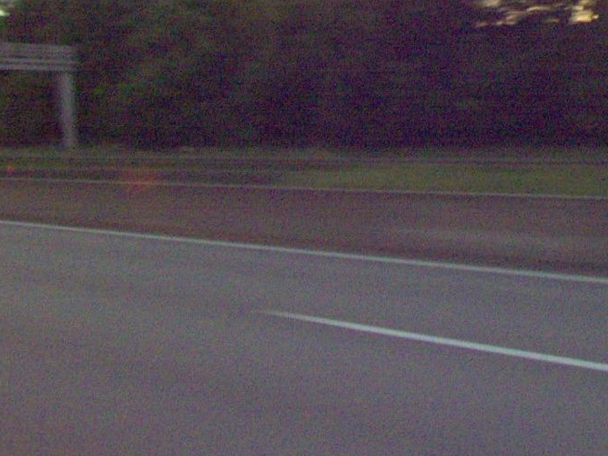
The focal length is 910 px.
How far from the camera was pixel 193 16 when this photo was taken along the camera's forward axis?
6762cm

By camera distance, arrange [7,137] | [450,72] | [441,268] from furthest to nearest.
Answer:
1. [7,137]
2. [450,72]
3. [441,268]

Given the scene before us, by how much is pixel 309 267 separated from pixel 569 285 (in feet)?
11.2

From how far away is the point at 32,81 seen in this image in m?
74.4

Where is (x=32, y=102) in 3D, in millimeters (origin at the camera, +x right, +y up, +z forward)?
(-21827, 10003, 75415)

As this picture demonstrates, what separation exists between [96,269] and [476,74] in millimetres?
32686

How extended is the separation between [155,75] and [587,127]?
111 ft

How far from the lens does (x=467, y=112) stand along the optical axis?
42.4 m

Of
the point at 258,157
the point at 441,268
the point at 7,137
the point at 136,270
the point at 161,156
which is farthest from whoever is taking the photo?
the point at 7,137

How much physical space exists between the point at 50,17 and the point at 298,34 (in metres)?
27.0

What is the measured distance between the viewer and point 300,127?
178ft

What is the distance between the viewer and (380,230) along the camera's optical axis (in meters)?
12.9

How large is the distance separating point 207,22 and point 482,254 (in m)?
56.2

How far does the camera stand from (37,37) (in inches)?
2969

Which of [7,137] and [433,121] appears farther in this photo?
[7,137]

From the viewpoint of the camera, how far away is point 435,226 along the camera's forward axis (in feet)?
39.9

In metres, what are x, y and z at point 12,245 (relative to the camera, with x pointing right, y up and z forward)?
(-4.59, -0.24, 15.06)

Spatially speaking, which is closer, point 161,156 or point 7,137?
point 161,156

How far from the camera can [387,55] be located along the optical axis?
48757mm

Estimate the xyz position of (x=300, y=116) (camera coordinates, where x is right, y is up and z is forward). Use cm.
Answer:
(-14, 637, 5336)

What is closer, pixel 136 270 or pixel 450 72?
pixel 136 270

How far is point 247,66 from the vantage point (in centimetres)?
5515

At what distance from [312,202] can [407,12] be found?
40514 mm
